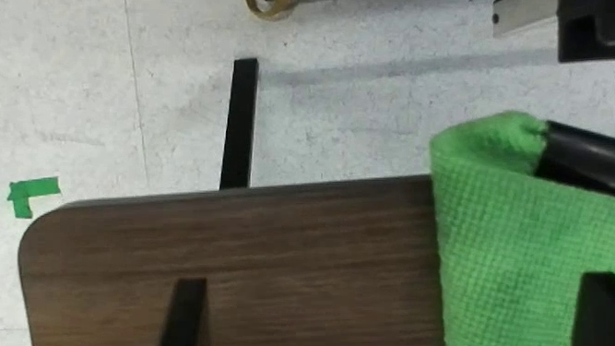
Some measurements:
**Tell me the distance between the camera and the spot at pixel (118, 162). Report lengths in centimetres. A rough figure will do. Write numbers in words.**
ninety-two centimetres

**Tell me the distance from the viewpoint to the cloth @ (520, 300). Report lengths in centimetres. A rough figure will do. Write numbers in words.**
seventeen centimetres

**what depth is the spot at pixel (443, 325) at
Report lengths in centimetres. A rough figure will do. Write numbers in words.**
nineteen centimetres

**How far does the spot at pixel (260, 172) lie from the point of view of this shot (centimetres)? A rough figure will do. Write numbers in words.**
ninety-one centimetres

